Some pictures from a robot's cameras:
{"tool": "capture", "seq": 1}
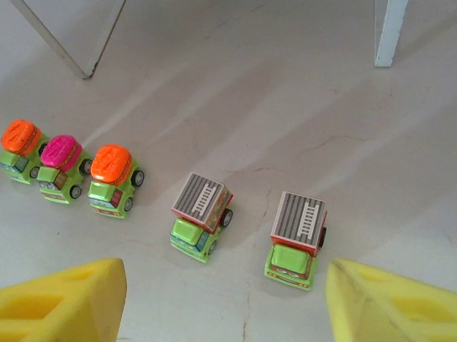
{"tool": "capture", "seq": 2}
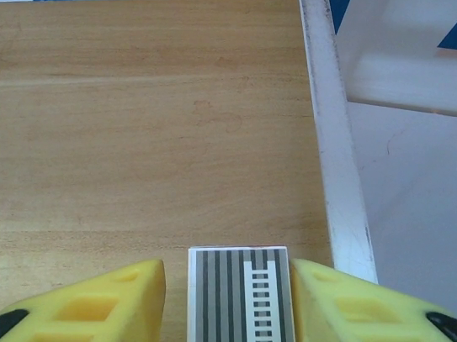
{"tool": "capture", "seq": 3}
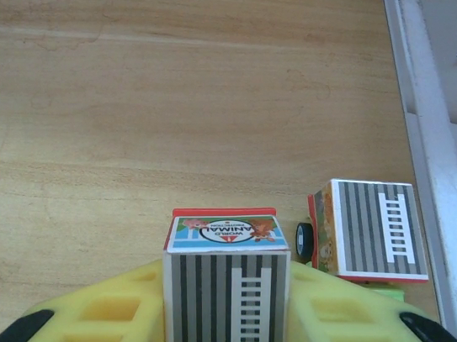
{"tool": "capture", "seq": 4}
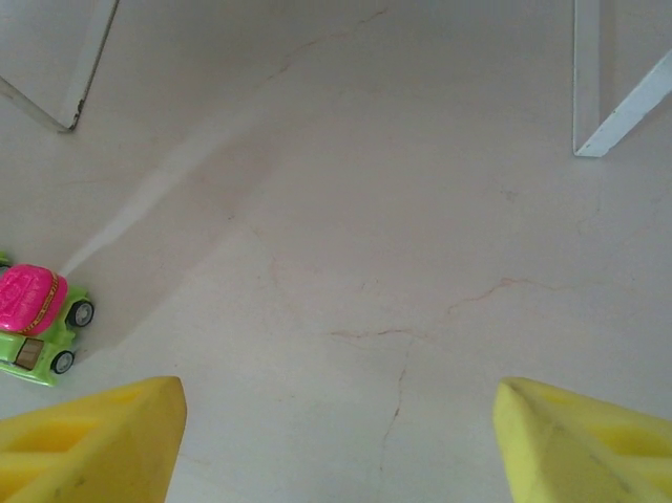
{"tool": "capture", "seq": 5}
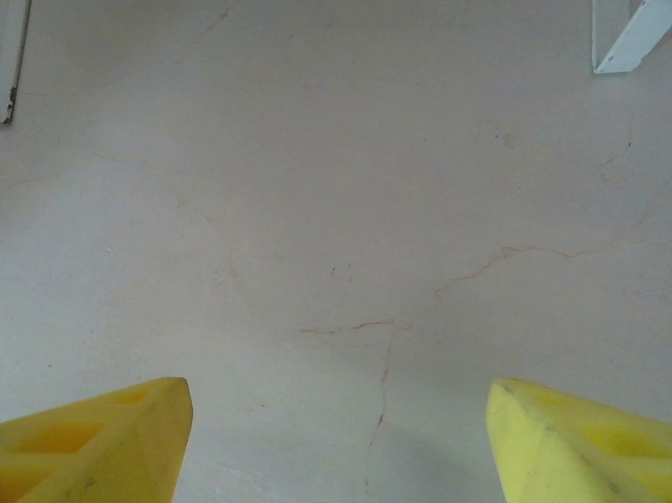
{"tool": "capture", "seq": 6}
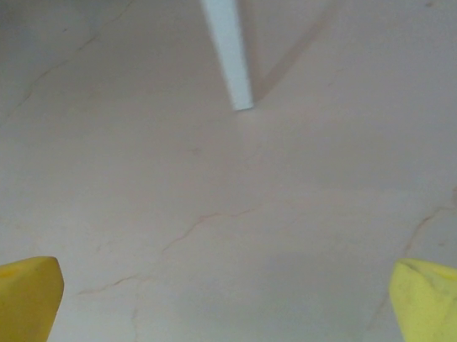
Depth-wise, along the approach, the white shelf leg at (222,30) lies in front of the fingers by 7.9 cm.
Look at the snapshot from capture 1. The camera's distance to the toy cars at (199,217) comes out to 20.3 cm.
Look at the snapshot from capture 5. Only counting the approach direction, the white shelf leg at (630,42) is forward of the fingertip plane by 7.5 cm.
